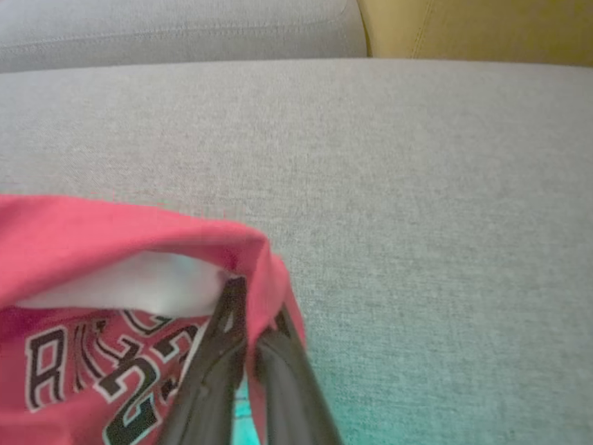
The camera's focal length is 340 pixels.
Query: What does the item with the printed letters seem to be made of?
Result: It looks like soft, thin fabric.
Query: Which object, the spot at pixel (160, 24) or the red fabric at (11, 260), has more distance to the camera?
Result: spot at pixel (160, 24)
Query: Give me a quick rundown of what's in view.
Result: A dark gripper at the bottom of the frame is pinching a pinkish-red piece of fabric with dark lettering on it. The fabric is over a flat grey surface. A lighter grey edge and a yellowish area are visible along the top.
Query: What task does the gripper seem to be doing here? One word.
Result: Folding
